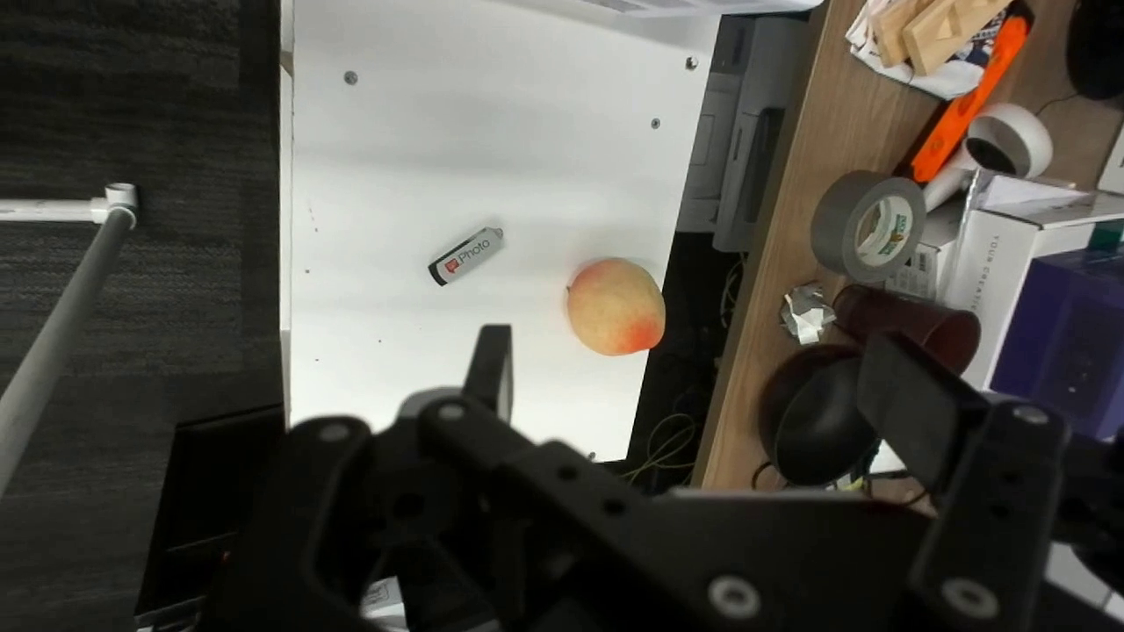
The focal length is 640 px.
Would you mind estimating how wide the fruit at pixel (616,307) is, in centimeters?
about 7.3 centimeters
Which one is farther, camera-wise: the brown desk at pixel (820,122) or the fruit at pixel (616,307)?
the brown desk
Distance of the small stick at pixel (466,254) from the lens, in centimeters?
about 46.3 centimeters
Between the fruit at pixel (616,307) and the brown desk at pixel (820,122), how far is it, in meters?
about 0.348 meters
